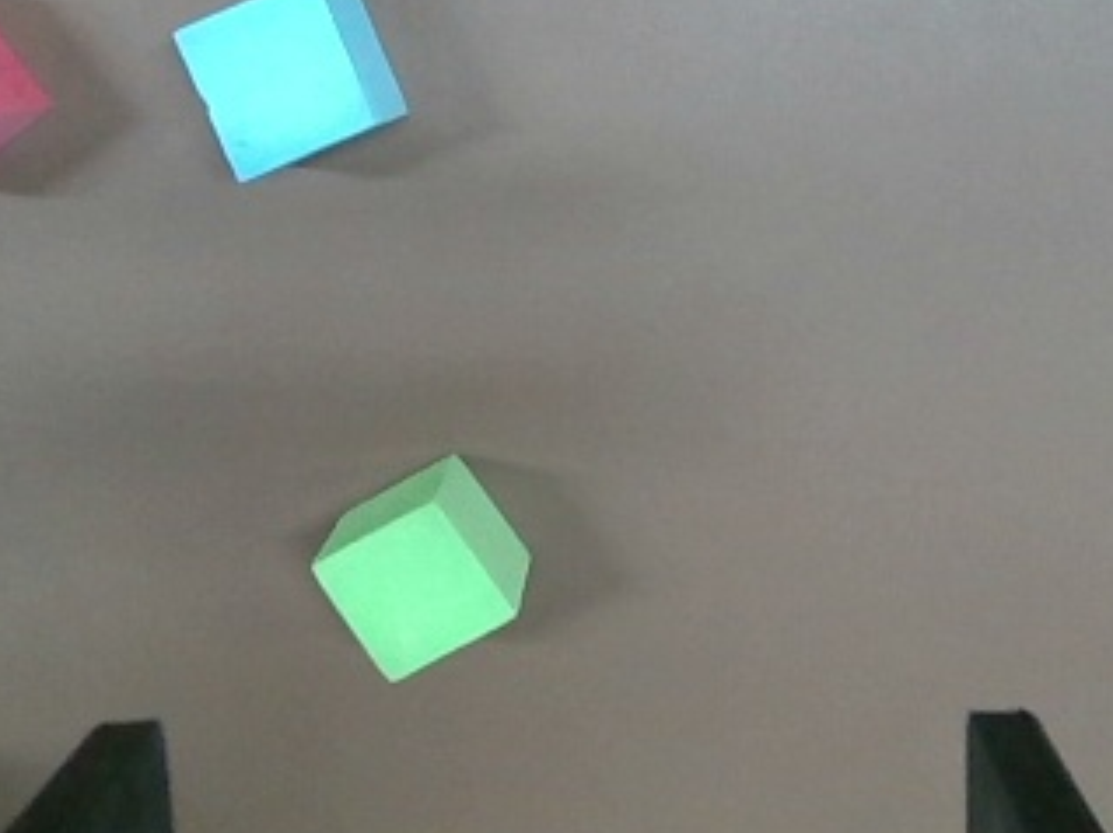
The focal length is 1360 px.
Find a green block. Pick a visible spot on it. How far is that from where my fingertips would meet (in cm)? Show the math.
Where the fingertips would meet: pixel (573, 733), depth ≈ 16.4 cm
Green block: pixel (414, 565), depth ≈ 53.2 cm
Forward = object depth - fingertip depth = 53.2 - 16.4 = 36.8 cm
Right of the fingertips ≈ -8.7 cm
Down from the fingertips ≈ 6.8 cm
Total distance = √(forward² + right² + down²) = √(36.8² + (-8.7)² + 6.8²) = 38.4 cm
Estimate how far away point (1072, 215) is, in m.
0.564
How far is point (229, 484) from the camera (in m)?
0.592
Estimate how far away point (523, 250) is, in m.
0.571
